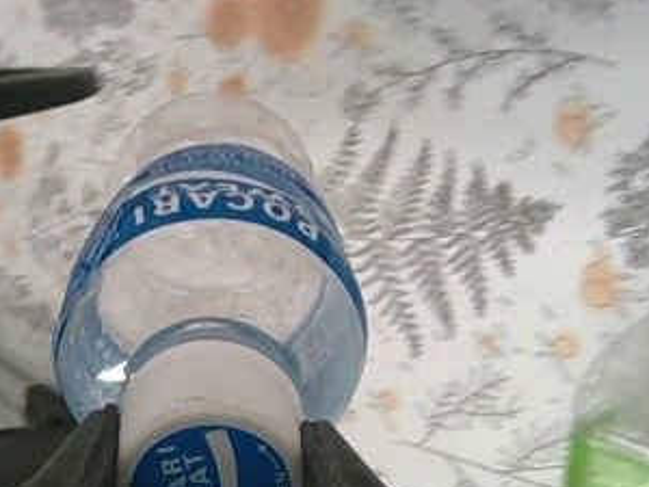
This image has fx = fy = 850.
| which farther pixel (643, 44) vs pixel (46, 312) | pixel (46, 312) |
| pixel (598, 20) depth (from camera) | 31.6 cm |
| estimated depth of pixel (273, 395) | 12.8 cm |
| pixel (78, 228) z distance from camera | 54.4 cm |
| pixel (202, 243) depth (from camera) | 15.6 cm |
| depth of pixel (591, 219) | 32.1 cm |
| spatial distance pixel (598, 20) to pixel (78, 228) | 34.7 cm |
